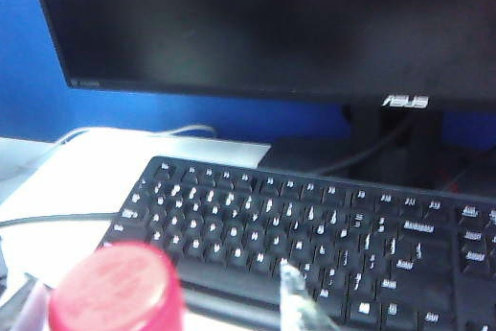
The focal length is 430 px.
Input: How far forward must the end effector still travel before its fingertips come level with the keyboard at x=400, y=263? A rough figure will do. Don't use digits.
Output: seventeen centimetres
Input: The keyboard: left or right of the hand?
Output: right
